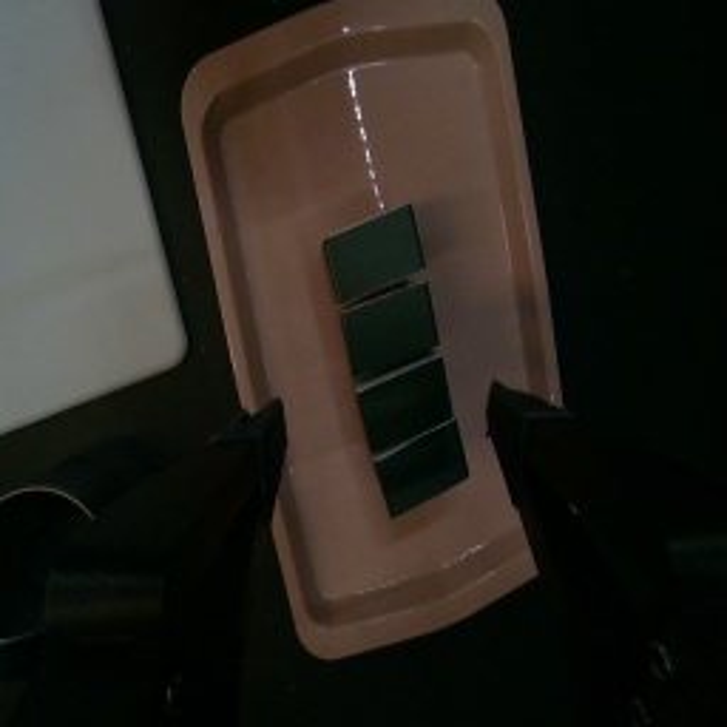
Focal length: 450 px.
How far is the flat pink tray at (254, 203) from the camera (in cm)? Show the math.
Physical span: about 15.9 cm
Edge pixels: (232, 351), (543, 288)
Span in pixels = sqrt((543 - 232)^2 + (351 - 288)^2) = 317 px
Distance = focal length * physical span / span in pixels = 450 * 15.9 / 317 = 22.6 cm
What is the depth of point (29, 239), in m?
0.199
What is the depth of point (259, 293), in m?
0.216
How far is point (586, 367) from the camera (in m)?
0.246
